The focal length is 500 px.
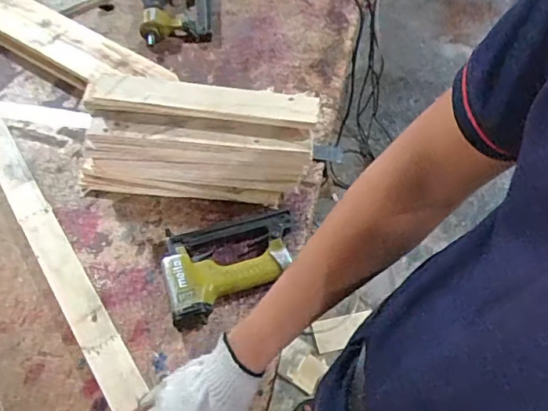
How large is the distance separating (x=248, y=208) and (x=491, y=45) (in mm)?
441

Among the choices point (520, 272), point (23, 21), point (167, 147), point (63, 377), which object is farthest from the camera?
point (23, 21)

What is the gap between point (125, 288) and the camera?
0.65 meters

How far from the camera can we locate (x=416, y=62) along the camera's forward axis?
1823mm

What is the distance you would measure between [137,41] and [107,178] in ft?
1.11

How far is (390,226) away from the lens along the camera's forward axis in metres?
0.44

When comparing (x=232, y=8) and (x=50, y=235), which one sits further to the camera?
(x=232, y=8)

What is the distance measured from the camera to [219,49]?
905 mm

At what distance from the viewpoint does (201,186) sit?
709 mm

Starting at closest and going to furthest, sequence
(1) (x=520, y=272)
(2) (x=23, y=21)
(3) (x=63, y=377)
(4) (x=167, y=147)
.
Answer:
(1) (x=520, y=272), (3) (x=63, y=377), (4) (x=167, y=147), (2) (x=23, y=21)

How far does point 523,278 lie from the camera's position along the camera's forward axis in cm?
25.3

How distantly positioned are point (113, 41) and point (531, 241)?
0.81 metres

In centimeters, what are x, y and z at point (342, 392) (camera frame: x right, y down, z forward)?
(5.5, 15.1, 40.2)

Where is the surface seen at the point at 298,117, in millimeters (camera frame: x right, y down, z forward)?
(31, -111, 631)

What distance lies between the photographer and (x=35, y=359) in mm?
595

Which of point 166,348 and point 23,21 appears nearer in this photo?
point 166,348

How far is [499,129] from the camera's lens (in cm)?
32.9

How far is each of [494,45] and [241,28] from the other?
676 mm

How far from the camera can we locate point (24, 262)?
0.66 metres

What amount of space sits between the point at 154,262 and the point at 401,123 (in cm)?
121.7

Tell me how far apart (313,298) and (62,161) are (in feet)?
1.63

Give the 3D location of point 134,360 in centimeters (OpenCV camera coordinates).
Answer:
(-16.5, 18.3, 59.1)
